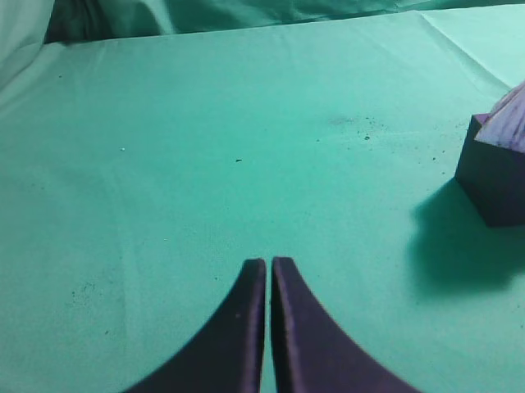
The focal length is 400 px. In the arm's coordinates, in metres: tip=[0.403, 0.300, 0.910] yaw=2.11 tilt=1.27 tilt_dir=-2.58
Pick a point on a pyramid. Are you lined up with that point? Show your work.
Pyramid: pixel (510, 123)
Spot straight below the gripper: below the picture
Error right in the picture ≈ 0.160 m
Error up in the picture ≈ 0.166 m
Picture right, in the arm's axes = (cos(yaw), sin(yaw)) = (cos(2.11), sin(2.11)) = (-0.513, 0.858)
Picture up, in the arm's axes = (-sin(yaw), cos(yaw)) = (-0.858, -0.513)
Move = error right × picture right + error up × picture up = 0.160 × (-0.513, 0.858) + 0.166 × (-0.858, -0.513) = (-0.225, 0.052) m
Target = tip + move = (0.403, 0.300) + (-0.225, 0.052) = (0.178, 0.352) m
Length of the move = √((-0.225)² + 0.052²) = 0.231 m
Lined up (within 0.02 m)? 0.231 ≥ 0.02, so no
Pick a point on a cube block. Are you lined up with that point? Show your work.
Cube block: pixel (494, 181)
Spot straight below the gripper: below the picture
Error right in the picture ≈ 0.159 m
Error up in the picture ≈ 0.161 m
Picture right, in the arm's axes = (cos(yaw), sin(yaw)) = (cos(2.11), sin(2.11)) = (-0.513, 0.858)
Picture up, in the arm's axes = (-sin(yaw), cos(yaw)) = (-0.858, -0.513)
Move = error right × picture right + error up × picture up = 0.159 × (-0.513, 0.858) + 0.161 × (-0.858, -0.513) = (-0.220, 0.054) m
Target = tip + move = (0.403, 0.300) + (-0.220, 0.054) = (0.183, 0.354) m
Length of the move = √((-0.220)² + 0.054²) = 0.227 m
Lined up (within 0.02 m)? 0.227 ≥ 0.02, so no
